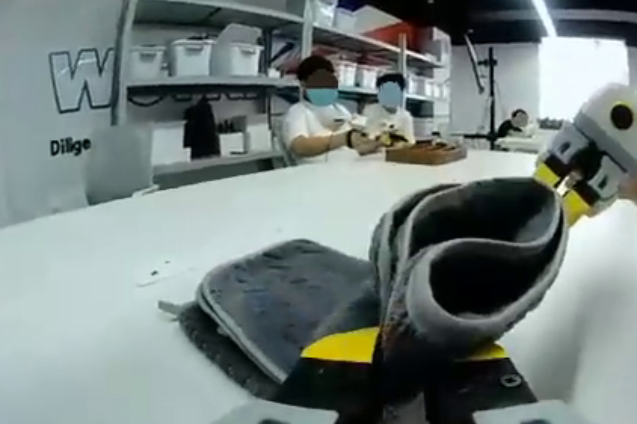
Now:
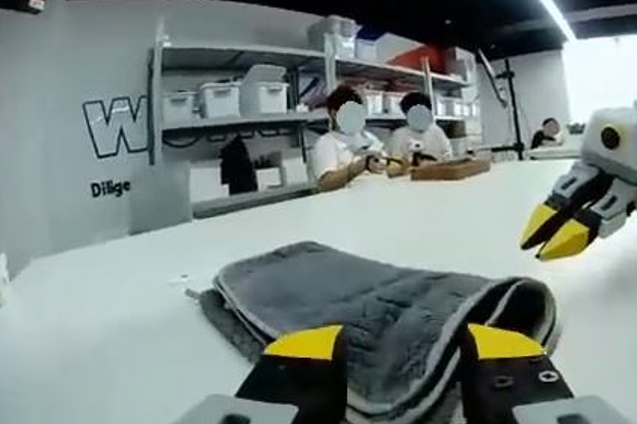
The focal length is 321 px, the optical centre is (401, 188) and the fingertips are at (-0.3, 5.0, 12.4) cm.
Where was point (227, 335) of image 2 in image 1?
[219, 364]
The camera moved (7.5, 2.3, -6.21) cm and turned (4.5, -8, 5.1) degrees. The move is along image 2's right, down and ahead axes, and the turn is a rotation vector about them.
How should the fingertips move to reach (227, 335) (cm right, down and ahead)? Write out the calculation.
Same point in image 1: (219, 364)
Lens distortion: too large to triangulate
Depth by eye ≈ 24.0 cm
Right of the camera ≈ -16.0 cm
Down from the camera ≈ 13.5 cm
Offset = (right, down, depth) - fingertips = (-16.0, 13.5, 24.0) - (-0.3, 5.0, 12.4) = (-15.7, 8.5, 11.6) cm
Between the fingers? no
